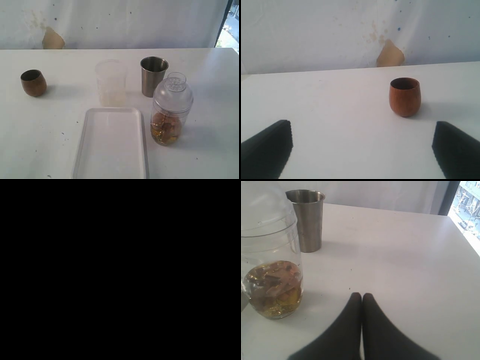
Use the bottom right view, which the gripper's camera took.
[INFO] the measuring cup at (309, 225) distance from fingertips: 0.318 m
